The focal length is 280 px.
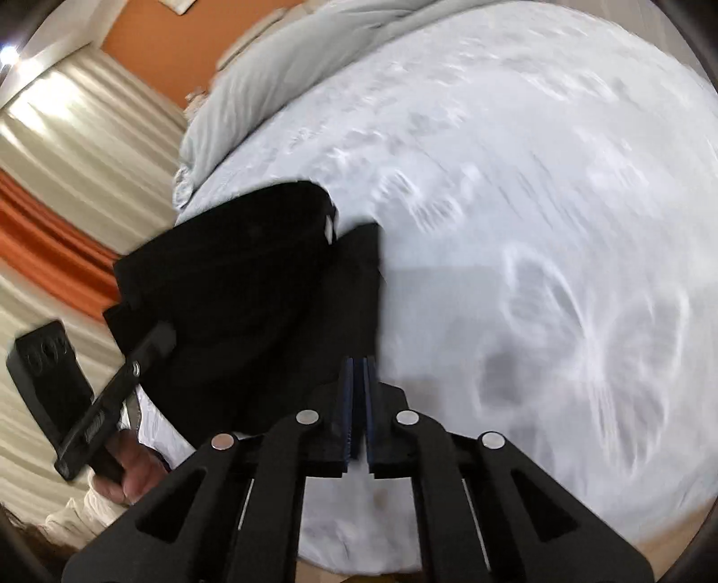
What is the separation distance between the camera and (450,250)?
189 mm

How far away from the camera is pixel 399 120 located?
307 mm

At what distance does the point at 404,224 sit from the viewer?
0.225 meters

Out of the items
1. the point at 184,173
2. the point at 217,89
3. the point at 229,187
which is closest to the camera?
the point at 229,187

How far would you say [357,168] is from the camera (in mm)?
303

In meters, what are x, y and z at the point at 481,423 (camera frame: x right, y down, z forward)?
(0.068, 0.070, 0.131)

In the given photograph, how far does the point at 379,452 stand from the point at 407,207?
206 millimetres

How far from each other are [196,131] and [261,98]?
332 mm

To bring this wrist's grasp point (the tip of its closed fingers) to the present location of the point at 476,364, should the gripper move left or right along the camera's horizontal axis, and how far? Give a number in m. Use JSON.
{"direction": "right", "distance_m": 0.068}

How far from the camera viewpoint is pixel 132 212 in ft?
4.304

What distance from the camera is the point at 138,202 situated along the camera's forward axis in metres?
1.353

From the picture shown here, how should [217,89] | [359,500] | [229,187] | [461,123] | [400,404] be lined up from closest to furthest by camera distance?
[400,404], [359,500], [461,123], [229,187], [217,89]

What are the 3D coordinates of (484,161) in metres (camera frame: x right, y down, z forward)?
(0.111, -0.119, 0.203)

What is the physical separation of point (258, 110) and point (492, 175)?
38.59 inches

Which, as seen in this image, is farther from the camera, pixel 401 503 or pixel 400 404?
pixel 401 503

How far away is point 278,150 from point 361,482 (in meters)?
0.595

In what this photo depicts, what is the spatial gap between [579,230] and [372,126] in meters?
0.308

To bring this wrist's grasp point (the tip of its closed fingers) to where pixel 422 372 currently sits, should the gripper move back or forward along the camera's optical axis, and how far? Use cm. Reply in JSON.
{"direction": "forward", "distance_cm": 3.5}

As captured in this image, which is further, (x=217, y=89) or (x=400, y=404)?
(x=217, y=89)

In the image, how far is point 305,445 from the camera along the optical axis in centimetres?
7.2

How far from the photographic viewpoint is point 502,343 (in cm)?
14.3

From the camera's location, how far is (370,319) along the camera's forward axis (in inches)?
7.63

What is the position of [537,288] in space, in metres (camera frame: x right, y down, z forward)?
(0.109, -0.005, 0.142)

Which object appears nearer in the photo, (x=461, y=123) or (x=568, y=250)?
(x=568, y=250)

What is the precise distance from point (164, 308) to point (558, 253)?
26.5 centimetres

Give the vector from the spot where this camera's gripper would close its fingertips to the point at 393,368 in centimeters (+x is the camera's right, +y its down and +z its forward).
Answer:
(2.2, 1.0, 4.8)

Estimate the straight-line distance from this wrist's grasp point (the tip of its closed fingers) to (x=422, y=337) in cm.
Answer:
6.2
